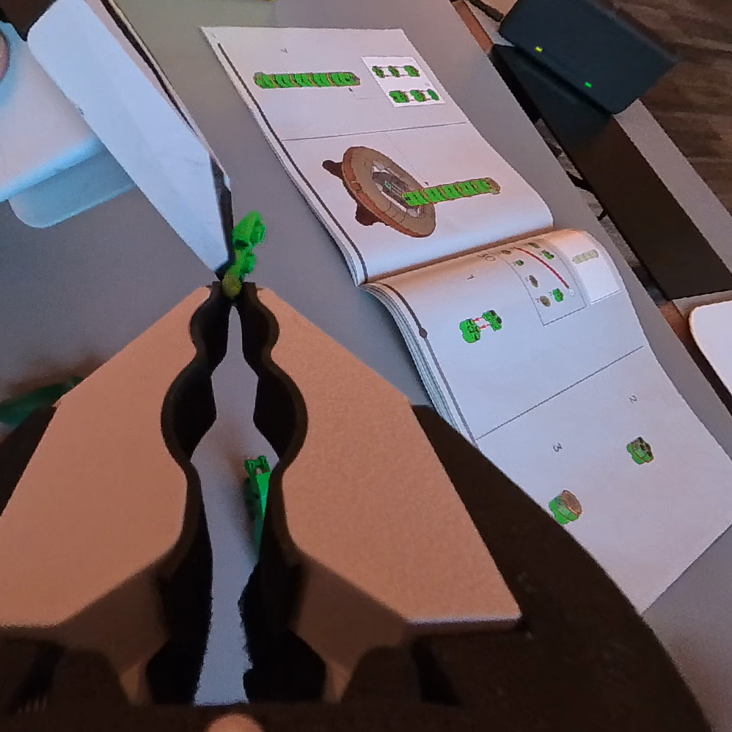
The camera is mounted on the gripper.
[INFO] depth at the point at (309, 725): 5.3 cm
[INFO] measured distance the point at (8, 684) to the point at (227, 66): 35.6 cm
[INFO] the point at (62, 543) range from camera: 6.7 cm
